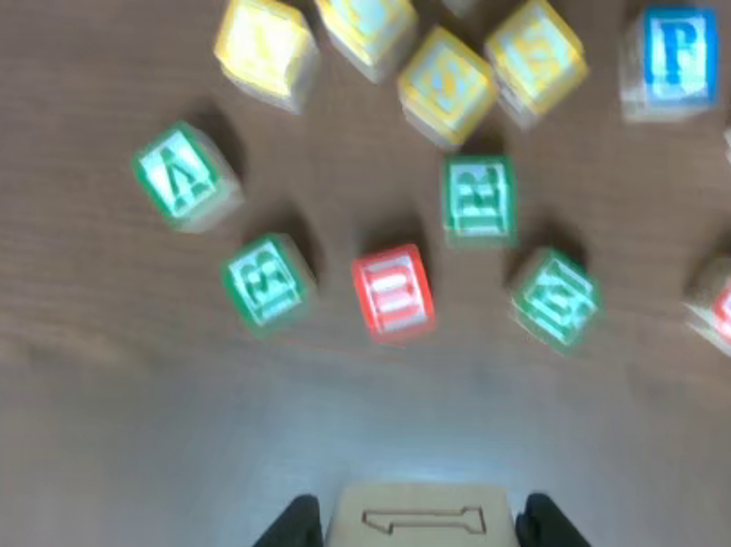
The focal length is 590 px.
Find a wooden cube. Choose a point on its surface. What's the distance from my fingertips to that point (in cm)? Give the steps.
Where the fingertips would meet: pixel (405, 530), depth ≈ 9.5 cm
Wooden cube: pixel (667, 65), depth ≈ 24.2 cm
Forward = object depth - fingertip depth = 24.2 - 9.5 = 14.7 cm
Right of the fingertips ≈ 10.8 cm
Down from the fingertips ≈ -14.2 cm
Straight-line distance = √(forward² + right² + down²) = √(14.7² + 10.8² + (-14.2)²) = 23.1 cm
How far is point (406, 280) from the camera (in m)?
0.254
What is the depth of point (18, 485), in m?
0.301
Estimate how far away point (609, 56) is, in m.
0.270
